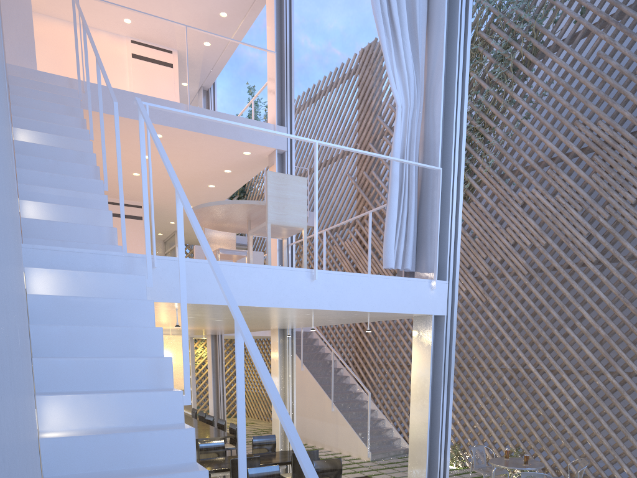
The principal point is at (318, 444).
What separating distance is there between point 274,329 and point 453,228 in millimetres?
1988

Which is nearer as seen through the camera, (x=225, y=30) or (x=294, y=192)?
(x=294, y=192)

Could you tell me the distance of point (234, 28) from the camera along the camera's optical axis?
433cm

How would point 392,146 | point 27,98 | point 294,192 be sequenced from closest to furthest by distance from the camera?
point 294,192 → point 392,146 → point 27,98

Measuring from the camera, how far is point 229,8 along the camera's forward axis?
407 centimetres

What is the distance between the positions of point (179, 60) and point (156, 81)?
43cm

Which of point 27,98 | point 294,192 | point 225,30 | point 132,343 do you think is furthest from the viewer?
point 225,30

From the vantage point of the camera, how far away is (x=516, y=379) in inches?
164

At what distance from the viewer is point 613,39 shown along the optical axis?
11.0 ft

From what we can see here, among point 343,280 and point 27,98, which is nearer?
point 343,280

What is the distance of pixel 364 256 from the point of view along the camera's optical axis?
18.2 feet

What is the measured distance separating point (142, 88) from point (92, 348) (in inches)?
169

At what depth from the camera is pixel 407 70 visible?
2.36m

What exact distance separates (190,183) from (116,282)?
3.53m

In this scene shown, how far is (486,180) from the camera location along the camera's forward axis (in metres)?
4.22

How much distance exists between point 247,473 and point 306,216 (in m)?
1.33

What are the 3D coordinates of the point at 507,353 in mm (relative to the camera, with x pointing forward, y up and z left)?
(4218, 755, -1556)

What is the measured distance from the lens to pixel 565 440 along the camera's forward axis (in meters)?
3.89

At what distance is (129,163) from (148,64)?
1.14m

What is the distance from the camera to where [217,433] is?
4.27m

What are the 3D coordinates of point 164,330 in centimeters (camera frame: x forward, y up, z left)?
(463, 103, 139)

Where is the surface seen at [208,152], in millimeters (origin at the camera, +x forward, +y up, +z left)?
(3947, 2256, 847)

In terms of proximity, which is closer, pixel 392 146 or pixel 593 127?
pixel 392 146
